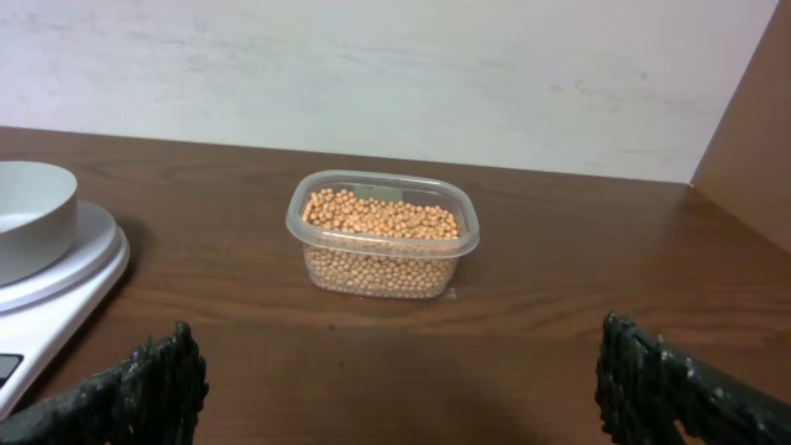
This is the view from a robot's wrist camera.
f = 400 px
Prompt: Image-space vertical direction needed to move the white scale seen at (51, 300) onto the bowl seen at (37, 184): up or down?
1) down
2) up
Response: 2

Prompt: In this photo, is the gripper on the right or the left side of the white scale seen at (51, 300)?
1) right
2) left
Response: 1

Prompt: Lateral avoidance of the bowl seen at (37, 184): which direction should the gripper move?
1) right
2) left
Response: 1

